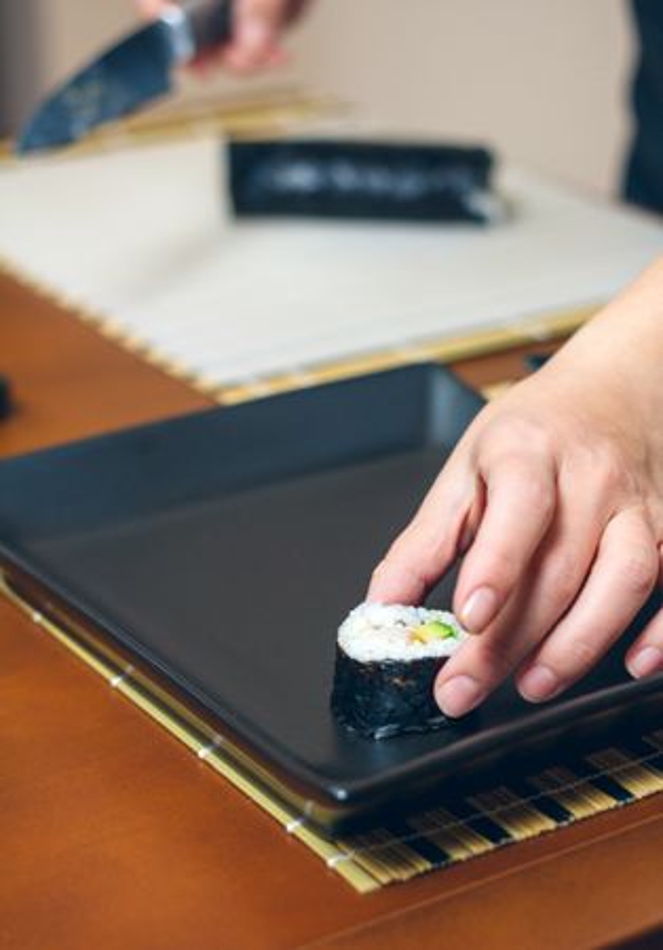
Input: I'm wondering whether the nori seaweed wrapper near (362, 180) is less wide than 0.3 feet. Answer yes or no.
Output: Yes.
Input: the nori seaweed wrapper near (362, 180) vs the sushi roll near (391, 668), which is further away
Output: The nori seaweed wrapper is farther.
